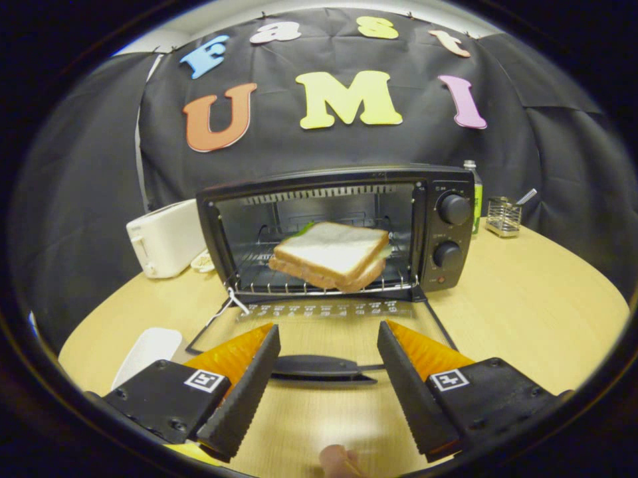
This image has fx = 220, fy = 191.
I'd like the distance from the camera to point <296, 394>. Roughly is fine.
About 0.15 m

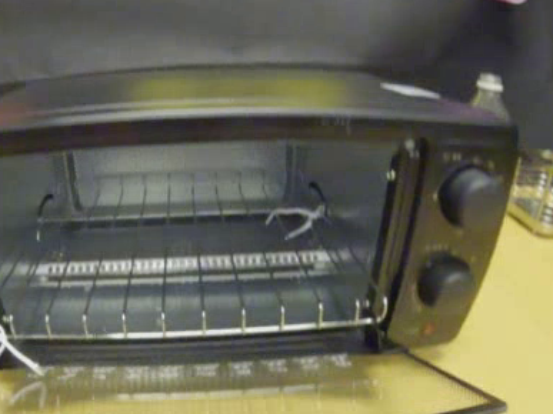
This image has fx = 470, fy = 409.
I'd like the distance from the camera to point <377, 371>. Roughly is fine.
About 0.31 m

